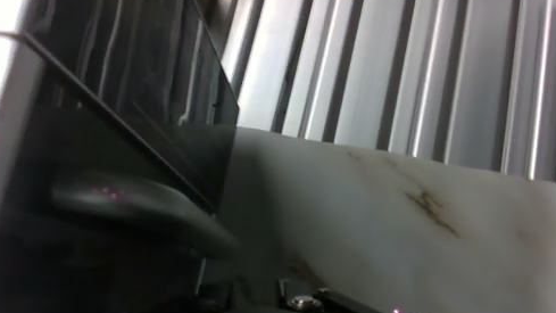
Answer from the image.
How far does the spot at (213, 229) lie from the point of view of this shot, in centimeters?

21.0 centimeters or so.

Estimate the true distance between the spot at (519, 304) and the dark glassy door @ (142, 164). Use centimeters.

Somewhere around 27.0 centimeters.

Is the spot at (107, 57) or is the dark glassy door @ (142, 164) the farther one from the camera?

The dark glassy door @ (142, 164) is deeper.

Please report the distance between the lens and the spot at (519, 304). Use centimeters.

Around 34.2 centimeters.

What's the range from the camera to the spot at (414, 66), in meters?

It's about 0.398 meters away.

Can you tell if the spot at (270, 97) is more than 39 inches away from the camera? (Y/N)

N

